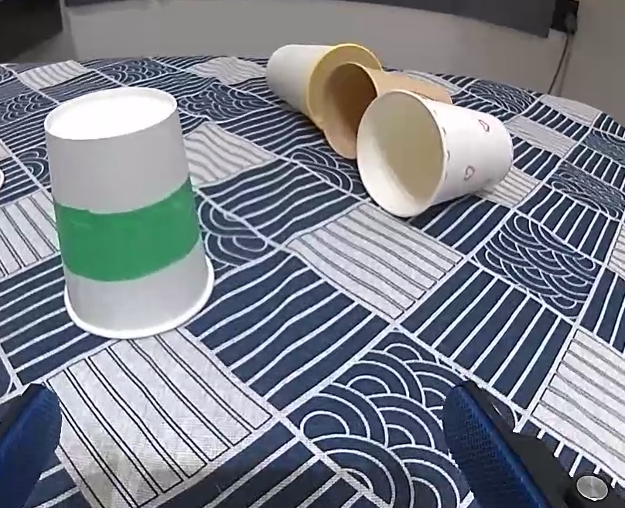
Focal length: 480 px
**How far away does the spot at (194,12) sit from the point where this was shot? Roughly is fine.**
95 cm

**Work out how far the spot at (524,28) is from the spot at (384,281). Roughly is fine.**
102 cm

**i need the depth for the spot at (524,28)
Roughly is fine.**
96 cm

**Is the spot at (548,127) more remote from the camera than the spot at (489,345)?**
Yep

**Not the pixel distance, the real one: how far is the spot at (489,345) from the spot at (587,152)? Roughly is fine.**
33 cm

